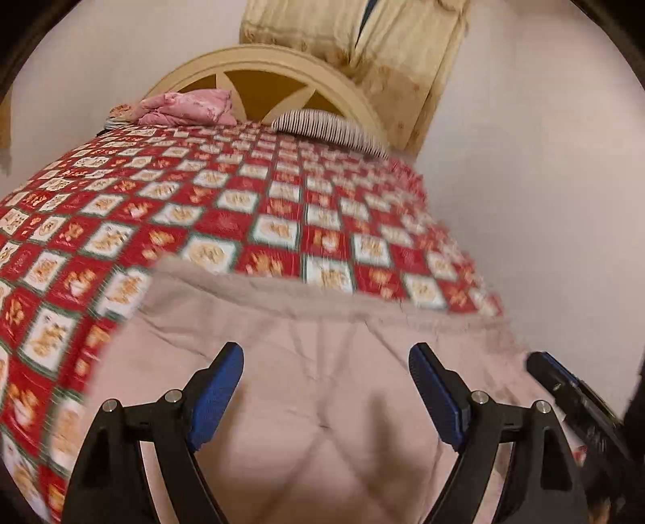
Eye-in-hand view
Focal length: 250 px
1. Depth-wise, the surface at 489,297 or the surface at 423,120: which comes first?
The surface at 489,297.
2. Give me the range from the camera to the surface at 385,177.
1042 millimetres.
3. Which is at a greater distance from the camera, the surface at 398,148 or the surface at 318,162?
The surface at 398,148.
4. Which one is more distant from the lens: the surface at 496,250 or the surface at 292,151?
The surface at 496,250.
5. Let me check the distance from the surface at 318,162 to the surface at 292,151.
125 millimetres.
